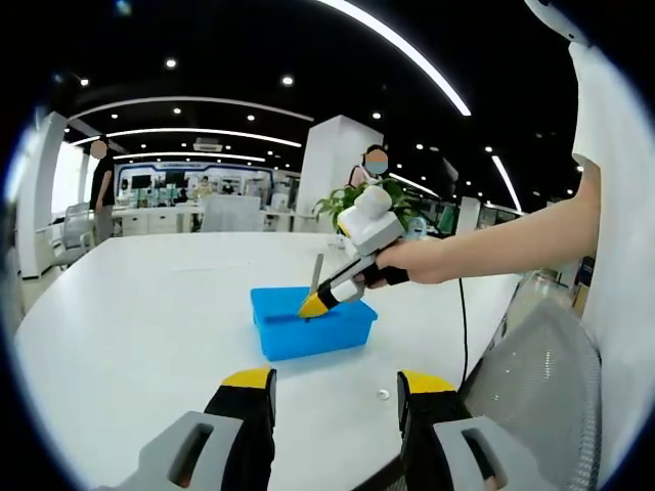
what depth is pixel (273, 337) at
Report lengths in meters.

0.238 m

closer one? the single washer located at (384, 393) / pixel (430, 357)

The single washer located at (384, 393)

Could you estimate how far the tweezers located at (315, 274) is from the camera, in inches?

12.0 in

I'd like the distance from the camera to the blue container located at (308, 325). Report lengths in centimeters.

25.5 cm

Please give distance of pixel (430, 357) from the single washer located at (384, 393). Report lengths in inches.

4.7 in

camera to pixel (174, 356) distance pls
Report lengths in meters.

0.204 m

